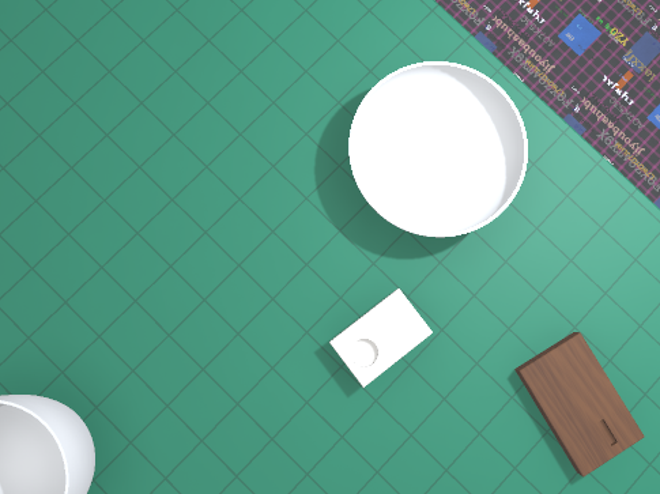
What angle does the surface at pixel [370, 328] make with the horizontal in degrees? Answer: 0°
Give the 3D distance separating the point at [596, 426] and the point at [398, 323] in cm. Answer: 15.7 centimetres
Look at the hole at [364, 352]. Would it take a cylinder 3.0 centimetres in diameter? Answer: no
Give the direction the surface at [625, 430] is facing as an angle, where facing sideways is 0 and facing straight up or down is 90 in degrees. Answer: 90°
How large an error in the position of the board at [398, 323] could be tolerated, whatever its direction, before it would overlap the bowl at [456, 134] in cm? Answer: 4.1 centimetres
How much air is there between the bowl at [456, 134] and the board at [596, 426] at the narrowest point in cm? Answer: 10.2 centimetres
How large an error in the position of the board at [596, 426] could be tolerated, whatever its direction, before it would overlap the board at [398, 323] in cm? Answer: 6.7 centimetres
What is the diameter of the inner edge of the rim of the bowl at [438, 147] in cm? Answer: 12.1 centimetres
